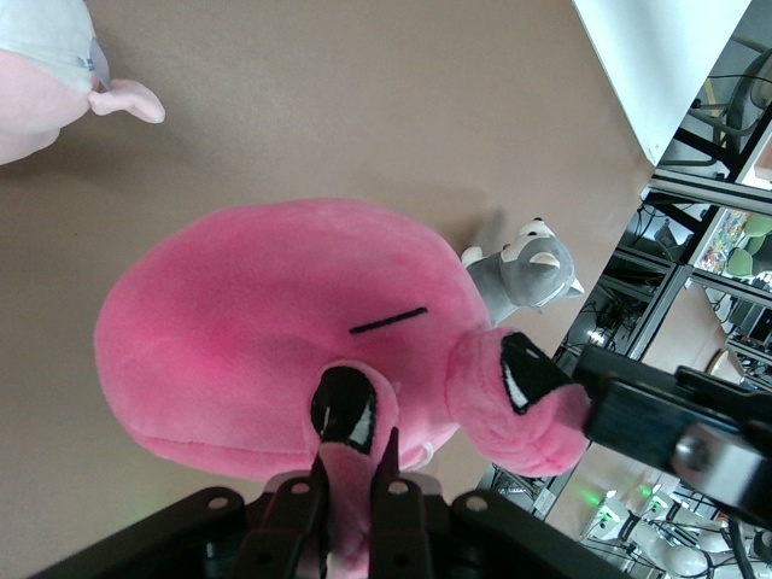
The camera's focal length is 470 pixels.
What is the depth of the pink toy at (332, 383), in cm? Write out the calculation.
Actual span ~ 12.4 cm
Edges: (235, 474), (461, 264)
Span in the image = sqrt((461 - 235)**2 + (474 - 264)**2) = 309 px
Depth = focal length * actual span / span in the image = 470 * 12.4 / 309 = 18.9 cm
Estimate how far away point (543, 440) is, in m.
0.160
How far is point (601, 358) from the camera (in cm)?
20.4
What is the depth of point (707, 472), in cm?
16.4
